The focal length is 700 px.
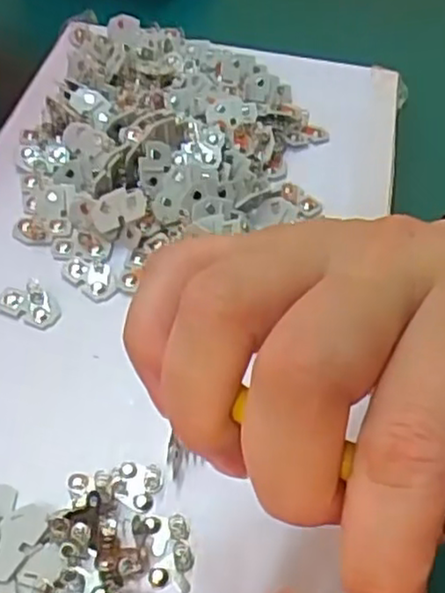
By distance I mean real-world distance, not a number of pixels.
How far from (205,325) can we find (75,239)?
197mm

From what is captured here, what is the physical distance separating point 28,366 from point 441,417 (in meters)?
0.194

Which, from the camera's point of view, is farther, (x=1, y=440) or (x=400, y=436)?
(x=1, y=440)

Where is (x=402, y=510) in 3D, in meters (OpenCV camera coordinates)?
(0.033, 0.039, 0.125)

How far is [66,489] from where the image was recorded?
0.812ft

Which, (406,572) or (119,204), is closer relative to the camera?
(406,572)

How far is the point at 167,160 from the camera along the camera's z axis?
0.341 meters

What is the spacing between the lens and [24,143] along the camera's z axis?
0.365 m

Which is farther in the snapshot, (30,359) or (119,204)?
(119,204)

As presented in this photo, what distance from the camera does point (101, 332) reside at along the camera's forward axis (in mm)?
294

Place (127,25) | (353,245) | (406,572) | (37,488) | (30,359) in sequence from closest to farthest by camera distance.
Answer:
(406,572) → (353,245) → (37,488) → (30,359) → (127,25)

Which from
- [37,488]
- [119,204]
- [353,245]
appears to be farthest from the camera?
[119,204]

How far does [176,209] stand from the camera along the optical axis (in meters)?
0.326

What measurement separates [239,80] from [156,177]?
100 millimetres

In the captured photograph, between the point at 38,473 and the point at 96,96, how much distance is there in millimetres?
211

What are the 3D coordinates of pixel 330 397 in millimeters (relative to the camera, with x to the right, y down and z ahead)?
(20, 18, 126)

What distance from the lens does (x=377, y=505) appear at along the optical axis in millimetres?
127

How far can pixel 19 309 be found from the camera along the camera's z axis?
0.297 meters

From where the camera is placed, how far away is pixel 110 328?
0.295m

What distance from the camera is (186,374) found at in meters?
0.141

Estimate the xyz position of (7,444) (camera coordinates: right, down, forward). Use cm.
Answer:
(-8.0, 5.5, 25.9)

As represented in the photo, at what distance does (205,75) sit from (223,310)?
0.287 m

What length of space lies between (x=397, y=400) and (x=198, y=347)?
0.132ft
